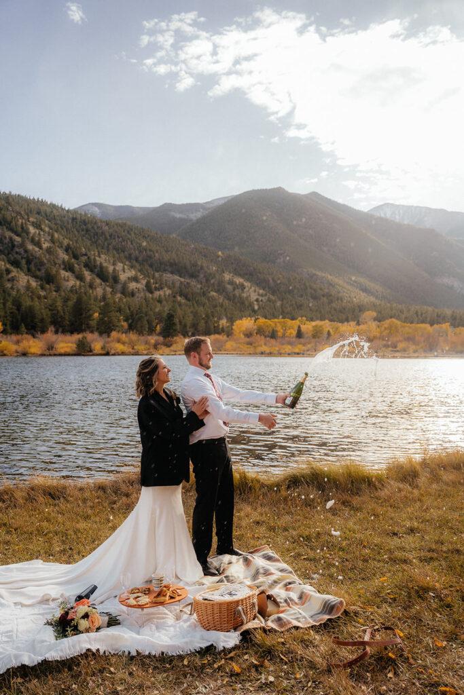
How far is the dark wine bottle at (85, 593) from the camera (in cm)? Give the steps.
Opposite edges: (75, 603), (97, 586)
True size ≈ 30.2 cm
Size in the image = √((97 − 75)² + (603 − 586)²) = 28 px
Focal length ≈ 470 px
Distance from the camera = focal length × true size / size in the image = 470 × 30.2 / 28 = 506.9 cm
